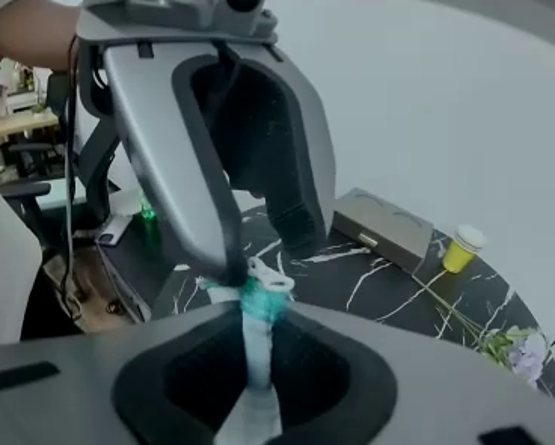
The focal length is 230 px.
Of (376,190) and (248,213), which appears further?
(376,190)

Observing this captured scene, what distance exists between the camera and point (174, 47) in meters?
0.09

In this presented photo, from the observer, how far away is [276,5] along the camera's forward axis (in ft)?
1.74

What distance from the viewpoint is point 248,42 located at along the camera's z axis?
109mm

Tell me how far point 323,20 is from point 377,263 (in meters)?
0.67

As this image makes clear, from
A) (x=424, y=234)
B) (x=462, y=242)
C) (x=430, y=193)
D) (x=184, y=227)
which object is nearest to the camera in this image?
(x=184, y=227)

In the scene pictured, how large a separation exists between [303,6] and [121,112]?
0.74m

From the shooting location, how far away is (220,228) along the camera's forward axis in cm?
8.1

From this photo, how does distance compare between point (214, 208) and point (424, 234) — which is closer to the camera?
point (214, 208)

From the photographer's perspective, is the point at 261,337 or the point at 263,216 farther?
the point at 263,216

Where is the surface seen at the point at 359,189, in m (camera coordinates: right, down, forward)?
(0.239, -0.093, 0.638)

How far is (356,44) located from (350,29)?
0.05m

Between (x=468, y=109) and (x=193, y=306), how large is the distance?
2.456 ft

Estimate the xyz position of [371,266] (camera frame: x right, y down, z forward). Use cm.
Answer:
(19.5, 9.3, 45.8)

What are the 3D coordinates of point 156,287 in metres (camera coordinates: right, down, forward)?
(-0.326, 0.183, 0.572)

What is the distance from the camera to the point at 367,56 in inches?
19.84

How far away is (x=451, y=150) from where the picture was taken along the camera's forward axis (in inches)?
20.19

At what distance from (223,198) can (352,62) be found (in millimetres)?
663

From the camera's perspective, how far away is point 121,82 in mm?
75

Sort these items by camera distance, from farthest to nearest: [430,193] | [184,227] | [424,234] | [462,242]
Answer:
[430,193] → [424,234] → [462,242] → [184,227]

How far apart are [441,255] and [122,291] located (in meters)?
0.96

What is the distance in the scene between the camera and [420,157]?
563mm

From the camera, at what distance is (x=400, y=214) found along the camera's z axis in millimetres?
560
